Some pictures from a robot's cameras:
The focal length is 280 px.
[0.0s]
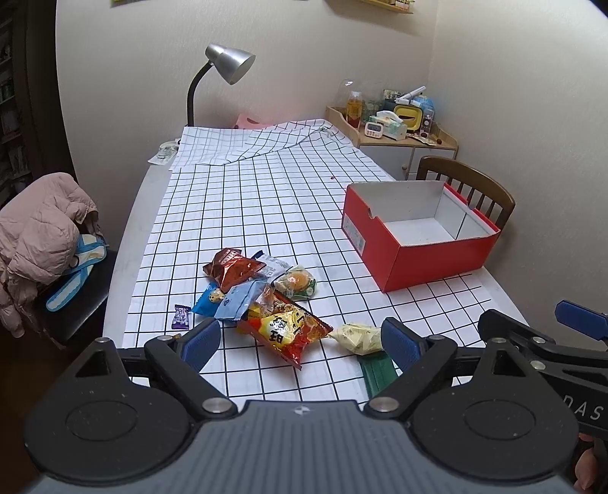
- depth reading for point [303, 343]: 36.7 cm
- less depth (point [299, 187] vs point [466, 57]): Point [299, 187]
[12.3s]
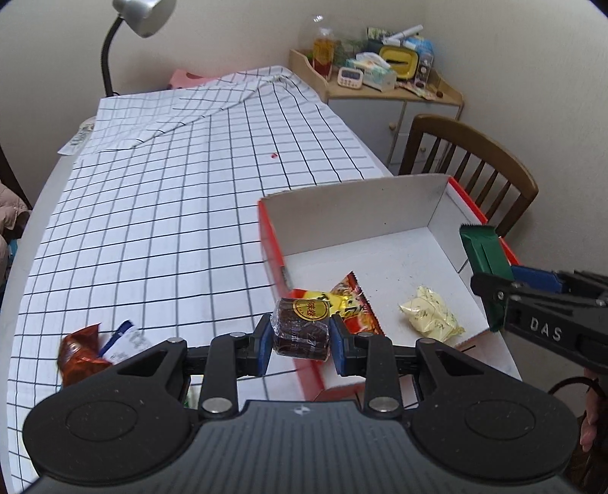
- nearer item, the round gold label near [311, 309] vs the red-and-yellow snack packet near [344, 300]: The round gold label
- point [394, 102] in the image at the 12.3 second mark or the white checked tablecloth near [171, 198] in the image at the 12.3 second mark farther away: Point [394, 102] in the image at the 12.3 second mark
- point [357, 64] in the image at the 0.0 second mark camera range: 114.2 cm
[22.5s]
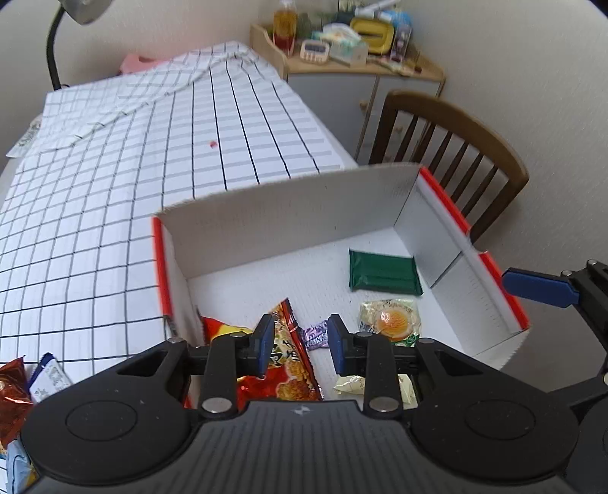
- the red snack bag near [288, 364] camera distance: 21.5 cm
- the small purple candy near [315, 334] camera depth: 27.9 cm
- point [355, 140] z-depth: 89.4 cm
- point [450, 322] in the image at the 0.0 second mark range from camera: 44.5 cm
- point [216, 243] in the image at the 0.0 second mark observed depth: 56.9 cm
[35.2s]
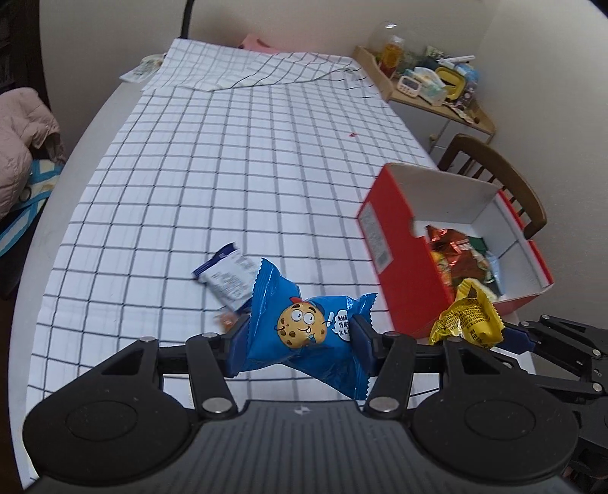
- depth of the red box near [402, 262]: 32.5 cm
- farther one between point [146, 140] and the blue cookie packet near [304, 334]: Point [146, 140]
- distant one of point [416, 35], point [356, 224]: Point [416, 35]
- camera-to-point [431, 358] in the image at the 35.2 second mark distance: 9.2 cm
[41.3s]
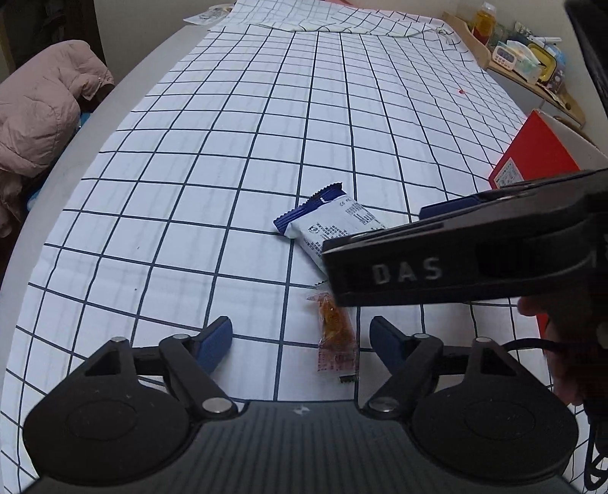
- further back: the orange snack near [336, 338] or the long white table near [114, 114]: The long white table
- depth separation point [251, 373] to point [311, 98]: 15.3 cm
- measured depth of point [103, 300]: 16.1 cm
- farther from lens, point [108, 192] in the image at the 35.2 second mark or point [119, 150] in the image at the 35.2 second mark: Point [119, 150] in the image at the 35.2 second mark
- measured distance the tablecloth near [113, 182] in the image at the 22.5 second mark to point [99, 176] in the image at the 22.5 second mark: 4.5 cm
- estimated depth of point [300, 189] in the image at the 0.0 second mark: 76.9 cm
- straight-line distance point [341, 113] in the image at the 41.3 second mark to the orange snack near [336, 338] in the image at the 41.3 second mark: 24.9 cm
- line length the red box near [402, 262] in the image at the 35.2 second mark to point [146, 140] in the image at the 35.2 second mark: 46.7 cm
